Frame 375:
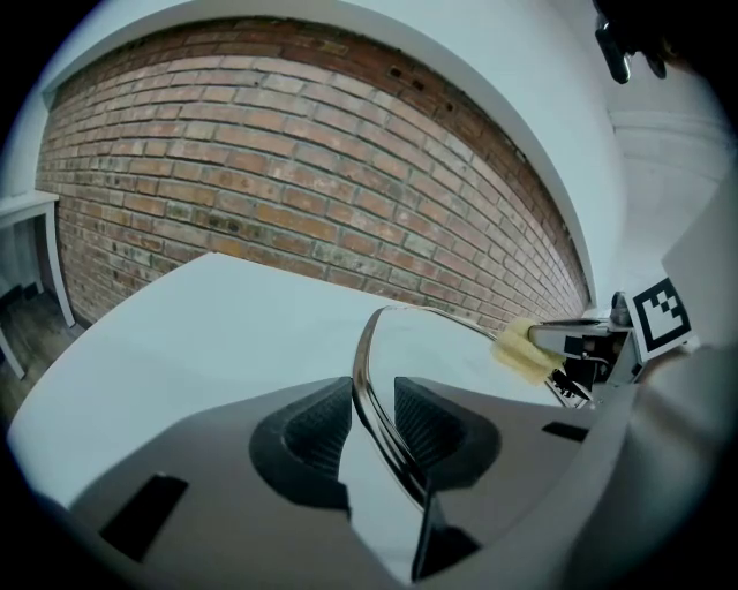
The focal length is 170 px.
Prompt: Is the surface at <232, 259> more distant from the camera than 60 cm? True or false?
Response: false

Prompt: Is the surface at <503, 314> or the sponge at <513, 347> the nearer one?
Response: sponge at <513, 347>

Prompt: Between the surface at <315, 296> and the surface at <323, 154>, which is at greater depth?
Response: surface at <323, 154>

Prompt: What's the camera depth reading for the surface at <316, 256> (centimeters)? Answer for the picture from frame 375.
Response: 46.8

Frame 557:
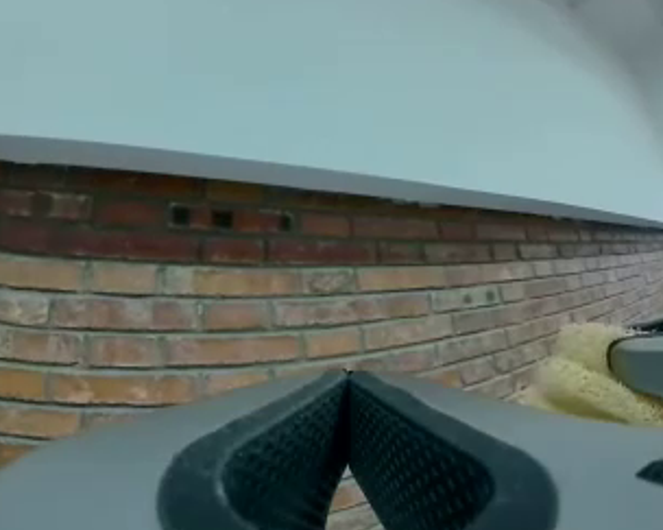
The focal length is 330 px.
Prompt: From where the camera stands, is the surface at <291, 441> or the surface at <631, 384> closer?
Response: surface at <291, 441>

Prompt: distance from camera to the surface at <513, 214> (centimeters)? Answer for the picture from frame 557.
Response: 92.4

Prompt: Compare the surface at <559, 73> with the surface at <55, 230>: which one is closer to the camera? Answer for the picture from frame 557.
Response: surface at <55, 230>

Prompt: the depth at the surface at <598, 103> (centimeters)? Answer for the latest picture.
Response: 122.4

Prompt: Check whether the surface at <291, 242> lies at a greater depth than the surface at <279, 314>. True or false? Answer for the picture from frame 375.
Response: true

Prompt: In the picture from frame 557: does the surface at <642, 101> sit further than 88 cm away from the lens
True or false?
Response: true

